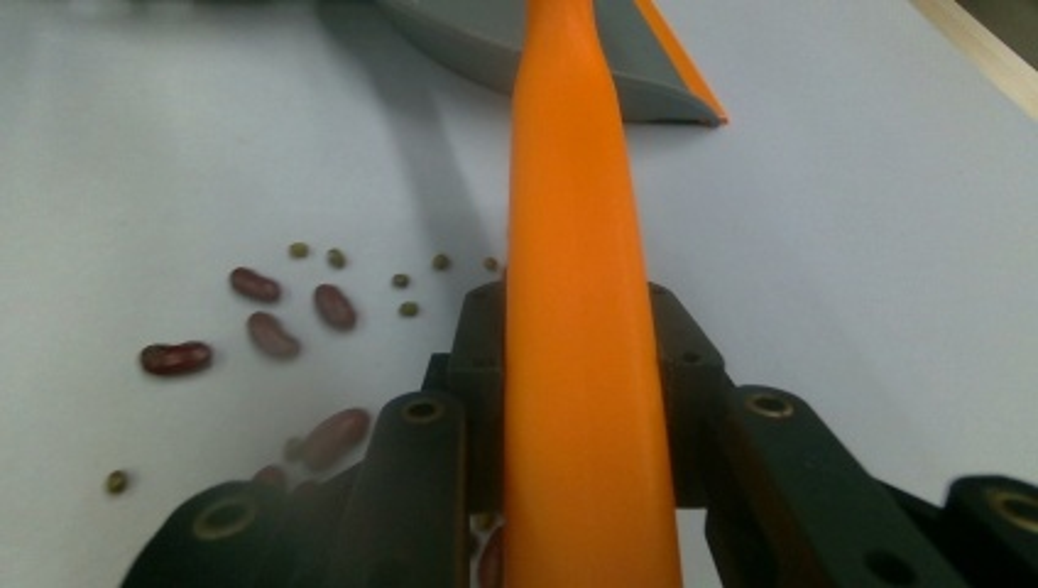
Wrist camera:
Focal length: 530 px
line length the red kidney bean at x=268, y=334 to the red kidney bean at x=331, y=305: 1.7 cm
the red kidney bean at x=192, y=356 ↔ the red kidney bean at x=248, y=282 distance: 2.4 cm
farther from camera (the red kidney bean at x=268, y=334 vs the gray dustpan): The gray dustpan
